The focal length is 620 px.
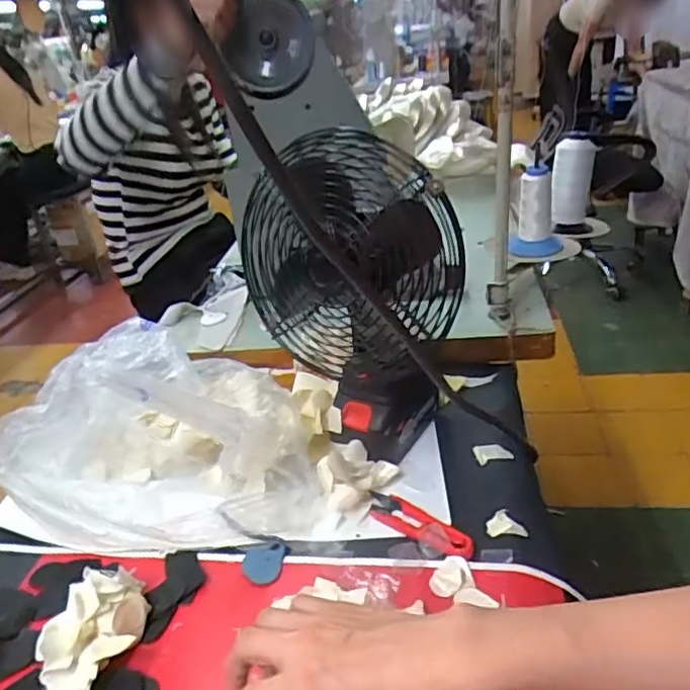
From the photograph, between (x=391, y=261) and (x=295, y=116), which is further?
(x=295, y=116)

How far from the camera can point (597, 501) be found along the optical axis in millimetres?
1542

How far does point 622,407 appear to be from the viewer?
175.3cm

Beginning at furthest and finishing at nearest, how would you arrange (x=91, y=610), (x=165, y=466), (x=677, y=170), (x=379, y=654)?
(x=677, y=170) → (x=165, y=466) → (x=91, y=610) → (x=379, y=654)

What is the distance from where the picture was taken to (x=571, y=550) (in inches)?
51.37

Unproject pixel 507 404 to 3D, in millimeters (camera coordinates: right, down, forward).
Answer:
(181, 66, 687)

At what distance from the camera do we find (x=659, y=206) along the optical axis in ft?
7.583

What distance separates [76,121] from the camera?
33.50 inches

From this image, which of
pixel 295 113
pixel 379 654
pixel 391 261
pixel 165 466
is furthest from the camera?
pixel 295 113

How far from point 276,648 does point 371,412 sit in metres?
0.264

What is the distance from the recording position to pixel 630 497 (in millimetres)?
1541

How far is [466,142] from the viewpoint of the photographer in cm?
137.1

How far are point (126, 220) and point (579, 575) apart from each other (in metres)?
1.177

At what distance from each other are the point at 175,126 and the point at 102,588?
2.932ft

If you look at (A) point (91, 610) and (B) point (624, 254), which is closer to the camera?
(A) point (91, 610)

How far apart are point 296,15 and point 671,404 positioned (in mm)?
1495

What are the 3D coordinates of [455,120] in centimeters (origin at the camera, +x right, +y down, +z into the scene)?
(25.4, -51.4, 141.2)

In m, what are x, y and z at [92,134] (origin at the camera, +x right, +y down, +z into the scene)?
(-0.351, -0.293, 0.855)

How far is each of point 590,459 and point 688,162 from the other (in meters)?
1.275

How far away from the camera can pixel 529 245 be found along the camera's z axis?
802mm

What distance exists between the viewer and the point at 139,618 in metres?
0.453

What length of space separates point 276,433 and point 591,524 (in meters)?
1.045

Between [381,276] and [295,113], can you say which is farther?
[295,113]
